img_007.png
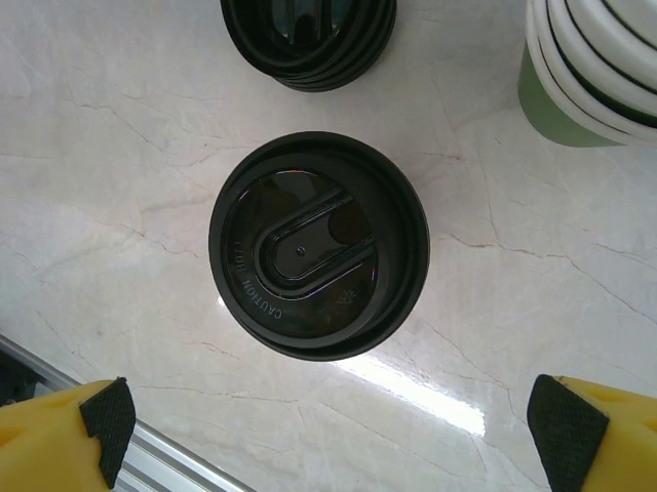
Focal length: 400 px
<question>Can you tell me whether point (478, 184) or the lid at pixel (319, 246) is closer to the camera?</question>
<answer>The lid at pixel (319, 246).</answer>
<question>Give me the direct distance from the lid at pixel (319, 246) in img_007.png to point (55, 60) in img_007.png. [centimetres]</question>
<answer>31.6 cm.</answer>
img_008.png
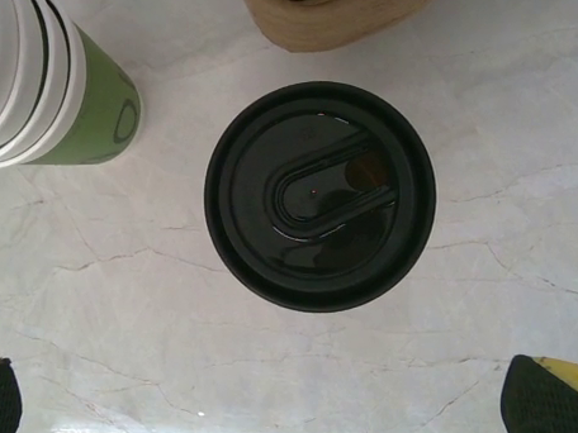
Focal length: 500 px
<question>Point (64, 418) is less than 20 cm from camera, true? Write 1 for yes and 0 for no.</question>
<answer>0</answer>
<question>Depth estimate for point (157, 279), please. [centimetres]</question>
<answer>31.4 cm.</answer>
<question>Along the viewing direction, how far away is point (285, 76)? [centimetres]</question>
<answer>30.5 cm.</answer>
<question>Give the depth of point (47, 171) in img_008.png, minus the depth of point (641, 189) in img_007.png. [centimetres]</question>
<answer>11.0 cm.</answer>
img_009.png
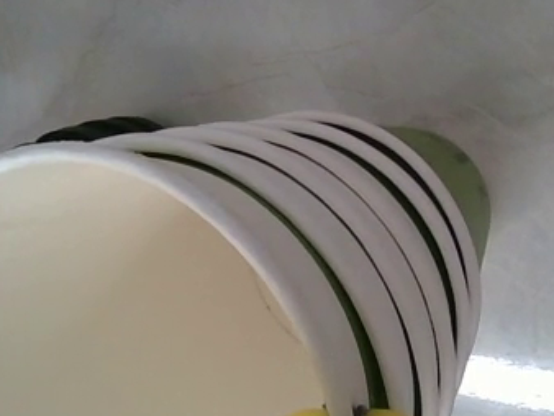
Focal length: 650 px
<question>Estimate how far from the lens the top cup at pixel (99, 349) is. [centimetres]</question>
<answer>15.1 cm.</answer>
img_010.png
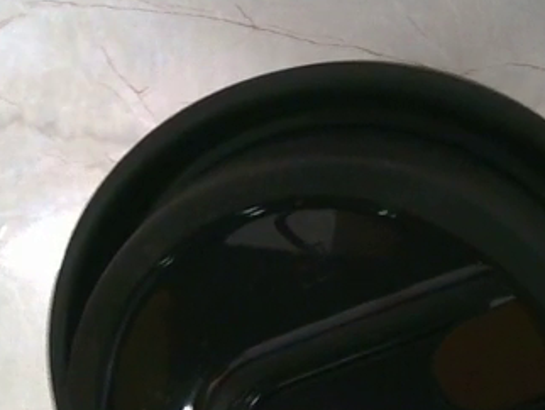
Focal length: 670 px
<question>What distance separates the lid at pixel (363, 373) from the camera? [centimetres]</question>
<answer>7.9 cm.</answer>
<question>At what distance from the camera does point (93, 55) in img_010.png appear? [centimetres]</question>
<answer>20.3 cm.</answer>
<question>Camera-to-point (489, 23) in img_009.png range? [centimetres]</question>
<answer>23.5 cm.</answer>
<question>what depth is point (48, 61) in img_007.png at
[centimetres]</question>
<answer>32.3 cm.</answer>
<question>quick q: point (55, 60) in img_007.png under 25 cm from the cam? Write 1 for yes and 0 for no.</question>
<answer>0</answer>
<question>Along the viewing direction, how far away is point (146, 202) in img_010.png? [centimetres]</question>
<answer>9.2 cm.</answer>
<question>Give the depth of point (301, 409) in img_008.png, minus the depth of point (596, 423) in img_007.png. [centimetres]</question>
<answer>23.3 cm.</answer>
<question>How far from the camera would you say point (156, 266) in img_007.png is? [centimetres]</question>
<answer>31.3 cm.</answer>
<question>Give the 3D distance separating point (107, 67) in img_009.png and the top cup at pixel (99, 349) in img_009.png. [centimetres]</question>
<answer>23.0 cm.</answer>
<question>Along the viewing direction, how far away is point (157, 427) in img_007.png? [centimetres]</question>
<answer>33.0 cm.</answer>
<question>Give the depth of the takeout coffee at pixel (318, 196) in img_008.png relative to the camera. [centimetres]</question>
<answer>18.4 cm.</answer>
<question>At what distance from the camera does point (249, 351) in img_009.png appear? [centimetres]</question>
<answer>17.6 cm.</answer>
